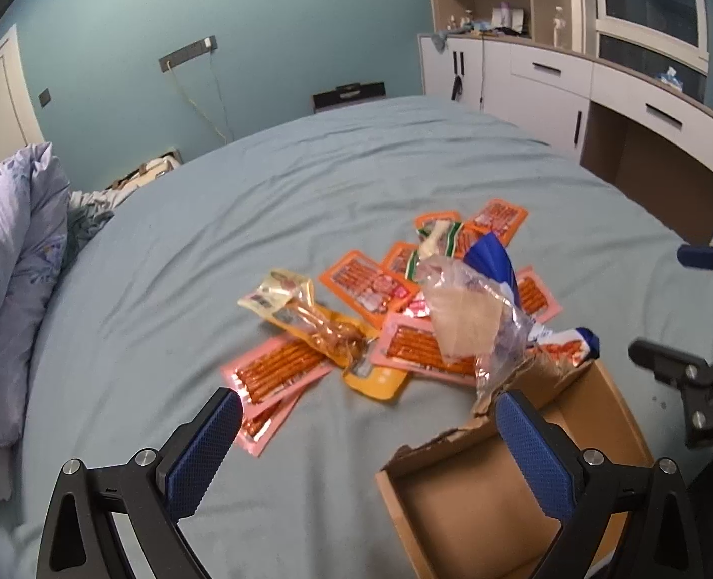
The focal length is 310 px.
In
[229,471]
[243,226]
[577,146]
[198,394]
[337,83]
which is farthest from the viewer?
[337,83]

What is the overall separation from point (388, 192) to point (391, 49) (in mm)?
1591

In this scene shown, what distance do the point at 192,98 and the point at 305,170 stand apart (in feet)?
4.354

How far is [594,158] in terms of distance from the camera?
2.908 feet

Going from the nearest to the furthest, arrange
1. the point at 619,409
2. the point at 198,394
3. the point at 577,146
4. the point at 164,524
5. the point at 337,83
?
the point at 164,524, the point at 619,409, the point at 198,394, the point at 577,146, the point at 337,83

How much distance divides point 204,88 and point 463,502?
1854 mm

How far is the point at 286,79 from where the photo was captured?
4.465 feet

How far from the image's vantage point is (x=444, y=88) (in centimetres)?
143.9

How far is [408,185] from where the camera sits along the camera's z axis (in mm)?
455

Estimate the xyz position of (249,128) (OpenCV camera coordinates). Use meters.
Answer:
(-0.599, -0.897, 1.476)

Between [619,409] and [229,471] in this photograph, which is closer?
[619,409]

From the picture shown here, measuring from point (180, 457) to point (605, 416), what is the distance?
0.249m

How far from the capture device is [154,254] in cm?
44.9

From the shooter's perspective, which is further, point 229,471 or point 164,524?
point 229,471

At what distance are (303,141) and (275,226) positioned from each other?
361mm

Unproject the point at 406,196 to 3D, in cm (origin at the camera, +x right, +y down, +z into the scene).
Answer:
(7.2, -13.5, 43.0)

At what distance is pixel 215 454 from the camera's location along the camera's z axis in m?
0.080

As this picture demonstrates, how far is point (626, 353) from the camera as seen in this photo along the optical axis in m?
0.208

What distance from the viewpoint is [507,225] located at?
35.9 centimetres

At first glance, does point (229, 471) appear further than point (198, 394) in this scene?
No

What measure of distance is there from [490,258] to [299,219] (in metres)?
0.296

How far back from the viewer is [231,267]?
15.13 inches

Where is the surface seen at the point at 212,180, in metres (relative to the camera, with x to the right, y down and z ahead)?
(-0.325, -0.247, 0.612)
